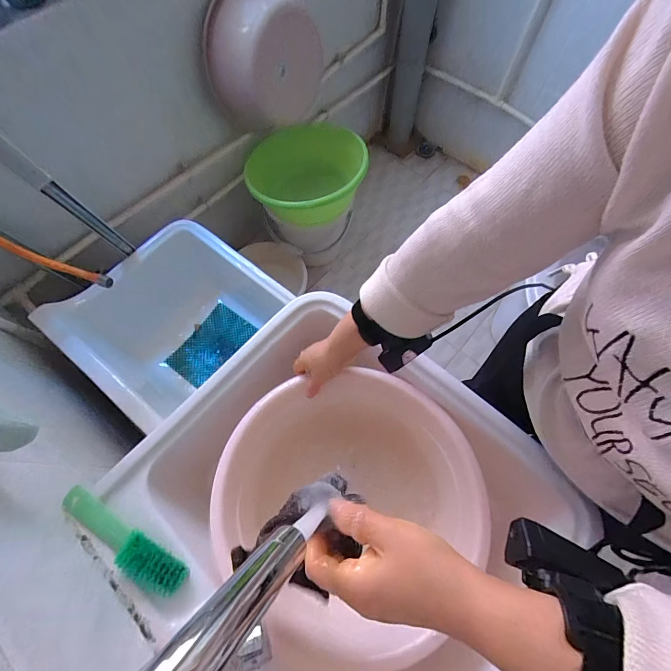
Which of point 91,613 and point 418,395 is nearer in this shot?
point 91,613

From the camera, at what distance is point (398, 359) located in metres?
0.445

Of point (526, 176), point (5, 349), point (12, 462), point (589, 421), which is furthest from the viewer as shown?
point (5, 349)

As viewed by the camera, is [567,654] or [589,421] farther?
[589,421]

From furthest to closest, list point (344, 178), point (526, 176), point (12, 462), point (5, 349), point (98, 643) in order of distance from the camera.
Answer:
point (344, 178)
point (5, 349)
point (12, 462)
point (98, 643)
point (526, 176)

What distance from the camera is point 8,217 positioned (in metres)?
0.803

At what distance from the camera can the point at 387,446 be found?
58.9 cm

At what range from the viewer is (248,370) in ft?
1.775

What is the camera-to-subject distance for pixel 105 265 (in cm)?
101.0

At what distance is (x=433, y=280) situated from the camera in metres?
0.343

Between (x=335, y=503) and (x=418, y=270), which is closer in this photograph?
(x=335, y=503)

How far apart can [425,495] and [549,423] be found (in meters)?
0.248

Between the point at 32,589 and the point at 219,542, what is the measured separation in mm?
180

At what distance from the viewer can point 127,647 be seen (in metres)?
0.362

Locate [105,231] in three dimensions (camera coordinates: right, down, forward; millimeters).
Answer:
(-508, -230, 769)

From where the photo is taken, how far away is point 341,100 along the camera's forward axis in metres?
1.436

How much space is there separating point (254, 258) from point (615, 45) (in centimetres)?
125.9

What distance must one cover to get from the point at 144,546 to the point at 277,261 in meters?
1.096

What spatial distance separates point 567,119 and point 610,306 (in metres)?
0.118

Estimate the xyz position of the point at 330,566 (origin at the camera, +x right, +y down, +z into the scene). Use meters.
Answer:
(-0.003, 0.161, 0.242)

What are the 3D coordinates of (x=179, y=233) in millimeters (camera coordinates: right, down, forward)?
(-404, -264, 896)

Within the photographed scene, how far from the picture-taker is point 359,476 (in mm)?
582

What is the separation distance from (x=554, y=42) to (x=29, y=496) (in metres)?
1.746
